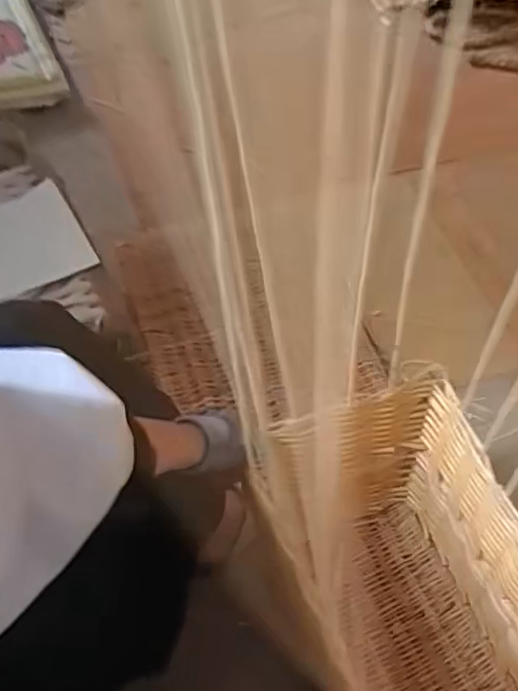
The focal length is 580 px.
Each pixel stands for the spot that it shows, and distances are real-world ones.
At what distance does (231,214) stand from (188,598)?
0.994 m

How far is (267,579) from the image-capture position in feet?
2.558

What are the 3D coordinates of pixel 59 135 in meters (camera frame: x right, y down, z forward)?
(-0.348, -0.345, 1.379)

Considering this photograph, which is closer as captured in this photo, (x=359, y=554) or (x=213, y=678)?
(x=213, y=678)

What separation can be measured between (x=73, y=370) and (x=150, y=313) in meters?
0.579

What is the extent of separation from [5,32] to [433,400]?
4.063 feet

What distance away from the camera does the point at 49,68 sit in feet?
4.836

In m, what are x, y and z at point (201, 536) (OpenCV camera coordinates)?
(-0.080, 0.277, 0.800)

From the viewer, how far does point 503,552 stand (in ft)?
1.839

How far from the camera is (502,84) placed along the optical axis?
1.664 metres

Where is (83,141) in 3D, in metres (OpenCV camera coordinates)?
(-0.304, -0.336, 1.369)

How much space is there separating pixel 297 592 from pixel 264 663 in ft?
0.359

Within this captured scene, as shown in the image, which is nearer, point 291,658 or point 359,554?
point 291,658

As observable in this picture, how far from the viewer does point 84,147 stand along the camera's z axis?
1.365 meters

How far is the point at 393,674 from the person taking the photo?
683 millimetres

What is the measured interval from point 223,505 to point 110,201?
2.375 feet

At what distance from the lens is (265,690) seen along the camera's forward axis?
2.340 ft

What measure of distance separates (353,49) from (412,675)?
5.414 feet

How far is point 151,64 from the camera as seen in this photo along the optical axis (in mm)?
1665

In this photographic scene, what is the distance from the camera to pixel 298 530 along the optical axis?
0.571 meters
